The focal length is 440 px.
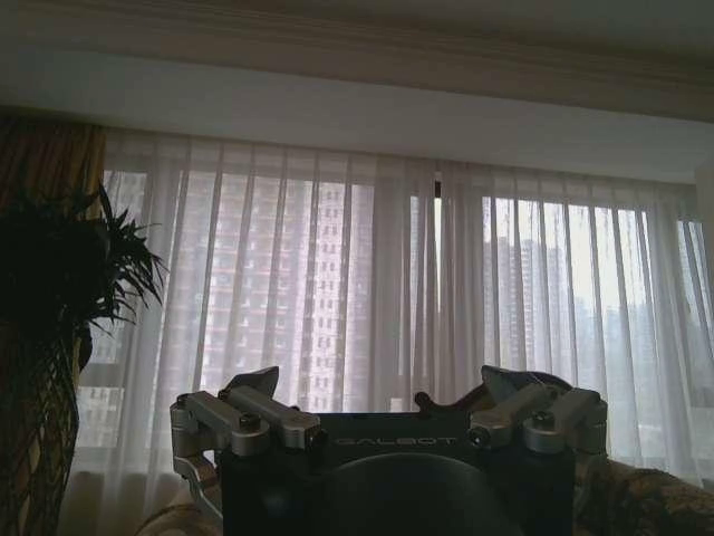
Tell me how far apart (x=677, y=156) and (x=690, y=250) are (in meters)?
0.81

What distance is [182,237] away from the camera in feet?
7.94

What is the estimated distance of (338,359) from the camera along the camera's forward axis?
2.40m

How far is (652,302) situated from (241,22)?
2.75 meters

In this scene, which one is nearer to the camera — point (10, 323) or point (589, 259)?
point (10, 323)

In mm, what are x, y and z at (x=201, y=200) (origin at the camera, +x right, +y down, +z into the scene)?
(-892, -403, 2472)

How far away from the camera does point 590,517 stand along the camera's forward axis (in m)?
1.49

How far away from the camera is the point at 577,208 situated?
109.56 inches

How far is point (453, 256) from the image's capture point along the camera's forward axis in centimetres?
263.0

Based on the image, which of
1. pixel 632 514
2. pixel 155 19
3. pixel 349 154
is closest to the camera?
pixel 632 514

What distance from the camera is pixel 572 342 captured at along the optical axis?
8.537 feet

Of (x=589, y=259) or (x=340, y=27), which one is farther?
(x=589, y=259)

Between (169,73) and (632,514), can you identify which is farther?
(169,73)

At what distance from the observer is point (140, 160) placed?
2481 mm

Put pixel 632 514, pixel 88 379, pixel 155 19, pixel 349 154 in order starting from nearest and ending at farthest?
pixel 632 514 → pixel 155 19 → pixel 88 379 → pixel 349 154

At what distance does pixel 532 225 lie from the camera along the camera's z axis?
273.2 cm

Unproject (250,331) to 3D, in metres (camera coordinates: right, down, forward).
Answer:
(-0.587, 0.318, 2.365)

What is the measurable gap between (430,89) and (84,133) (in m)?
1.82

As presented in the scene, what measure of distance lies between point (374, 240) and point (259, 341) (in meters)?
0.86

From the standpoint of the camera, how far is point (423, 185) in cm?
267.1

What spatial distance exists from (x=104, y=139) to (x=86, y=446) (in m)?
1.60

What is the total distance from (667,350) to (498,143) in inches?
65.68

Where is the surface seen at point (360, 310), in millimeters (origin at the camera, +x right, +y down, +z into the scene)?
(7, 217, 2464)
